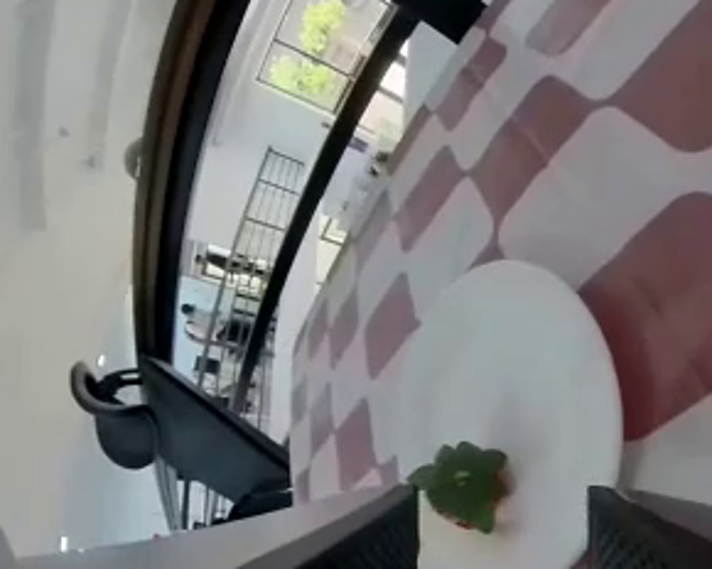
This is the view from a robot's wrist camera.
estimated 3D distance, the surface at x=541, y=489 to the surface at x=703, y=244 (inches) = 4
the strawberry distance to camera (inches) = 6
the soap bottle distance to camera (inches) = Not in view
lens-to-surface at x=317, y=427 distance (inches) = 17
